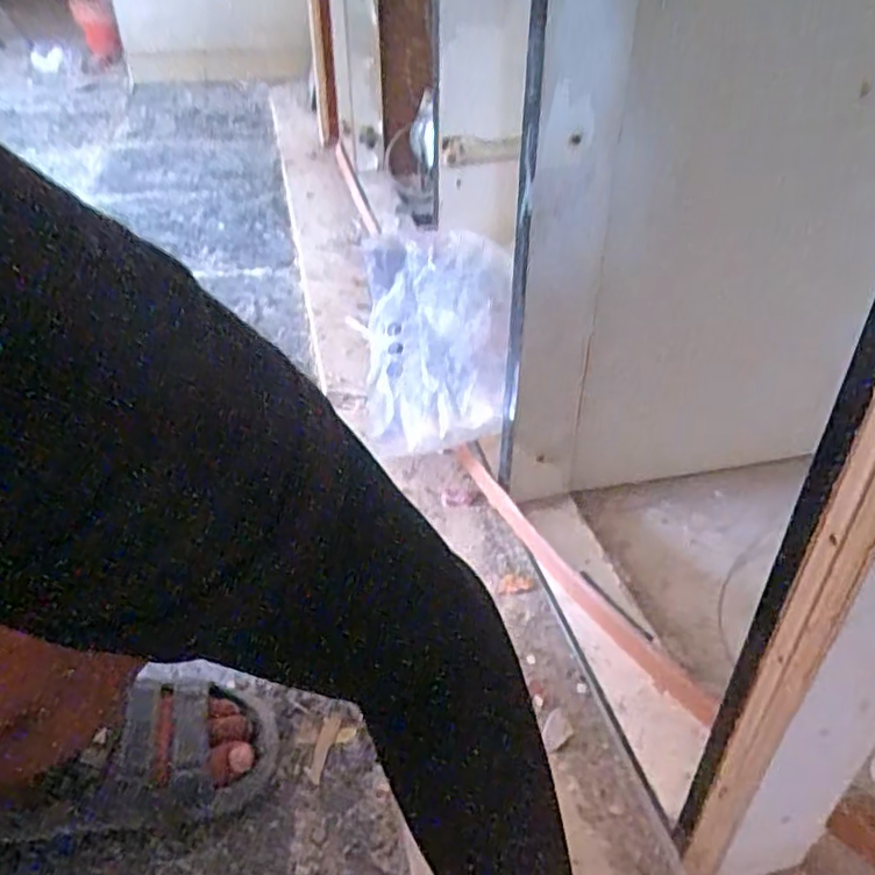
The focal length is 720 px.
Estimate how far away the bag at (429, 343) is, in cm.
84.3
